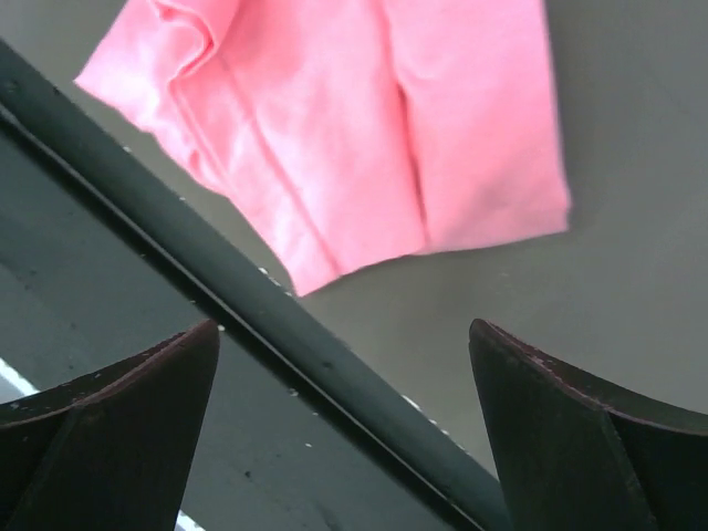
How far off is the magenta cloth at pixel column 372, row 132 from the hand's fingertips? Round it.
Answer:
approximately 4 inches
